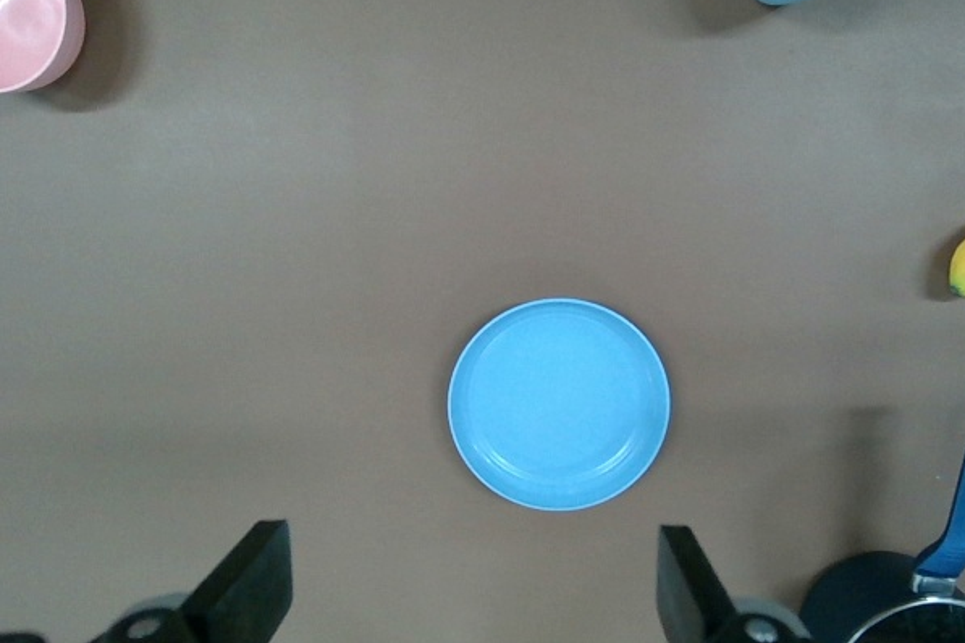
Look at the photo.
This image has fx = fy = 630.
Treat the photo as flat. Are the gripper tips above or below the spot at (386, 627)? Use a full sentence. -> The gripper tips appear above the spot at (386, 627) in the photo.
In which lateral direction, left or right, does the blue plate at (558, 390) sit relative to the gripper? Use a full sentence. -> To grasp the blue plate at (558, 390), the jaws have to slide right.
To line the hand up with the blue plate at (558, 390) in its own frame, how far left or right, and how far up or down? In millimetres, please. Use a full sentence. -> Aligning the claw with the blue plate at (558, 390) in the end effector's frame takes 49 millimetres right and 59 millimetres down.
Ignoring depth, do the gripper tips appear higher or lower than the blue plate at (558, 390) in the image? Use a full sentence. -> In the image, the gripper tips appear lower than the blue plate at (558, 390).
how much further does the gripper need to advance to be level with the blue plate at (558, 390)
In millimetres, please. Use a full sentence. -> Only counting the approach direction, the blue plate at (558, 390) is forward of the fingertip plane by 406 millimetres.
